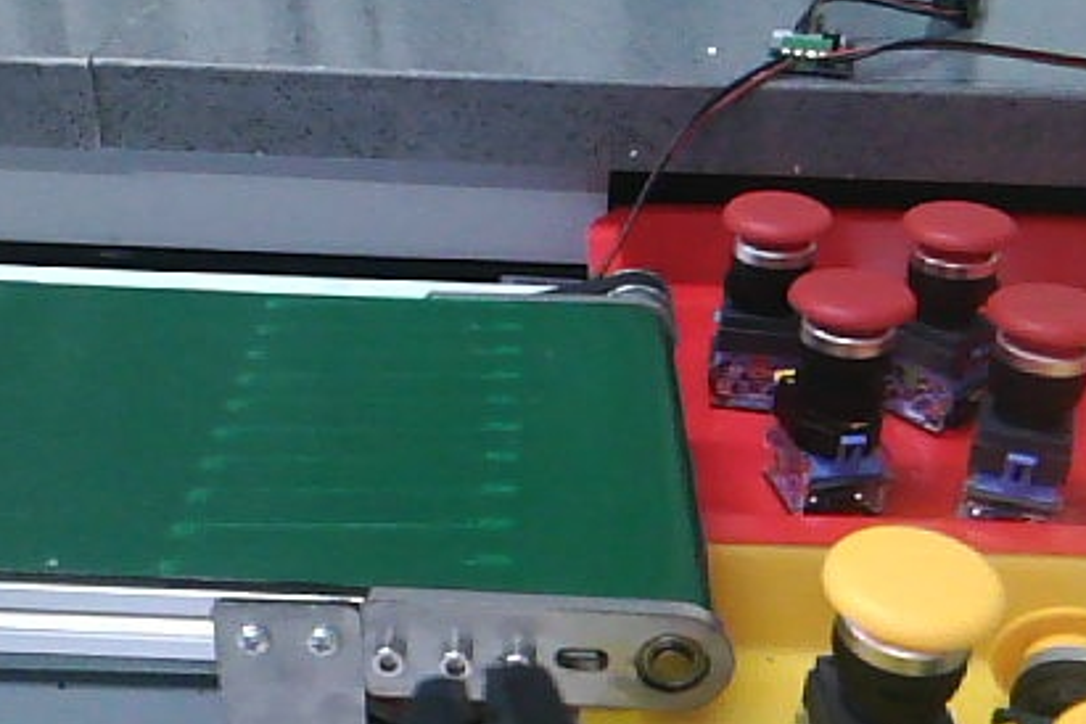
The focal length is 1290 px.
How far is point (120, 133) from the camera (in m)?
0.57
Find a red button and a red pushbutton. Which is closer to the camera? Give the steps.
Red button: pixel (846, 302), depth ≈ 39.4 cm
Red pushbutton: pixel (764, 217), depth ≈ 45.3 cm
Compare the depths: 39.4 < 45.3
Closer: red button
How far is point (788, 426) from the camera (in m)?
0.43
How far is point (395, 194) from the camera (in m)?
0.58
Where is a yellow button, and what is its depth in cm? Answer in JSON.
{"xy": [912, 587], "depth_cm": 27.6}
